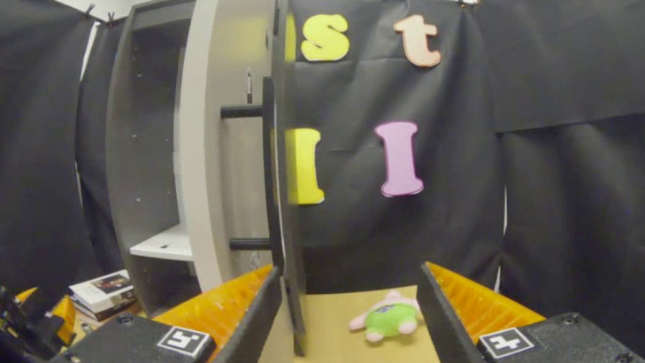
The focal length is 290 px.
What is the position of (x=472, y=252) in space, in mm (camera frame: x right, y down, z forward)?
(574, 328, 962)

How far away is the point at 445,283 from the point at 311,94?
937mm

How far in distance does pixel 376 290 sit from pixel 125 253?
34.02 inches

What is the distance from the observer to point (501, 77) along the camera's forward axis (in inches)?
31.26

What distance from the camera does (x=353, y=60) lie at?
94.8 cm

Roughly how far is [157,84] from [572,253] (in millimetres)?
1296

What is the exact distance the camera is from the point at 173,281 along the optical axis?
2.209 feet

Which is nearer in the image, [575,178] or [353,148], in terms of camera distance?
[575,178]

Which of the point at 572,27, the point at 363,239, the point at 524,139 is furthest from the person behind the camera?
the point at 363,239

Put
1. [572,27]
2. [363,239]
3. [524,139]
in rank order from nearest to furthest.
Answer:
[572,27] < [524,139] < [363,239]

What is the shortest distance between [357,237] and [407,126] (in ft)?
1.57

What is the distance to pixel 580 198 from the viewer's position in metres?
0.55

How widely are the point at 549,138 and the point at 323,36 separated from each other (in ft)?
2.91

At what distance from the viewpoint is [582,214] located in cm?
54.2

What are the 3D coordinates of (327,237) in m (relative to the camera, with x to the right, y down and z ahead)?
(0.016, 0.227, 0.988)

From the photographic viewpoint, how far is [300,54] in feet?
3.10

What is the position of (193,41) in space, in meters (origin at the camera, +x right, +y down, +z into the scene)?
(-0.074, -0.085, 0.127)

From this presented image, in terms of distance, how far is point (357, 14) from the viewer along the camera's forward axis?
924 mm

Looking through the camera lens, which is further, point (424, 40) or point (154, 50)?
point (424, 40)

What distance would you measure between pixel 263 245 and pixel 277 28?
1.507 feet

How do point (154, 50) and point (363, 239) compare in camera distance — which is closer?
point (154, 50)

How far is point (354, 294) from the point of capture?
94.0 centimetres

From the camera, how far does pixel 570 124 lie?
55.3 cm
